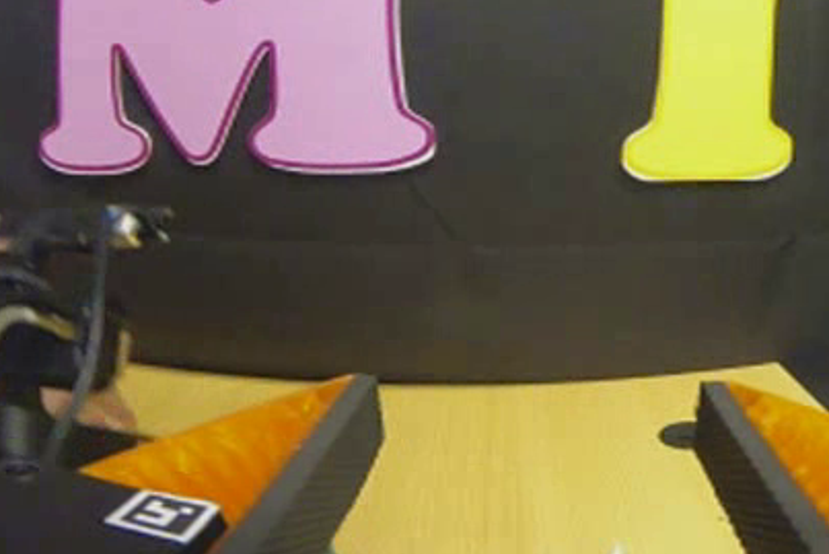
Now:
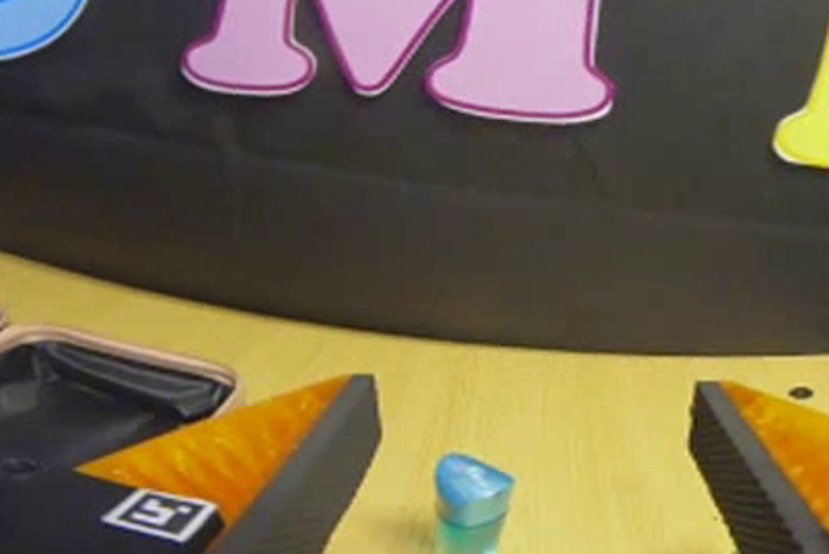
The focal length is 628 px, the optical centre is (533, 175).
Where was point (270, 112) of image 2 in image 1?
[124, 188]
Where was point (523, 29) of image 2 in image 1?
[331, 82]
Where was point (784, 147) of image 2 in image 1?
[636, 165]
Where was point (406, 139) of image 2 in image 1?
[247, 201]
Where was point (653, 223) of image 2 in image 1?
[505, 261]
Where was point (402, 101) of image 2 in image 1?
[234, 166]
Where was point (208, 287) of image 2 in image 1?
[116, 356]
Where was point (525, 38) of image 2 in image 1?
[335, 90]
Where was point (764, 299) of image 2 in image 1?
[651, 324]
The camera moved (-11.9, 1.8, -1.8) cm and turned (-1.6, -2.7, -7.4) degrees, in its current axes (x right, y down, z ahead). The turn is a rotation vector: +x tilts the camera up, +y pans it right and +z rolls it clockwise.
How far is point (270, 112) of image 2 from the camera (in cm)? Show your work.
Same point in image 1: (124, 188)
Lens distortion: too large to triangulate
Depth ≈ 50.9 cm
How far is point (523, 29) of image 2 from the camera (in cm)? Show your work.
Same point in image 1: (331, 82)
Lens distortion: too large to triangulate
Depth ≈ 49.5 cm
